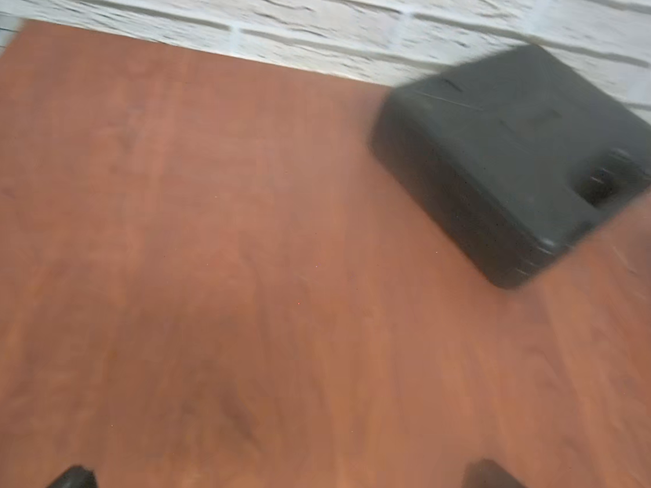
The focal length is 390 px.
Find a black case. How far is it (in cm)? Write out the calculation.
Position in the image: (519, 155)
Endpoints: (452, 68), (595, 226)
Span in pixels = √((595 - 452)² + (226 - 68)²) = 213 px
Real span ≈ 17.9 cm
Depth = focal length × real span / span in pixels = 390 × 17.9 / 213 = 32.8 cm
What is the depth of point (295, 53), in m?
0.467
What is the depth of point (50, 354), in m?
0.249
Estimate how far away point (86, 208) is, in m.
0.311
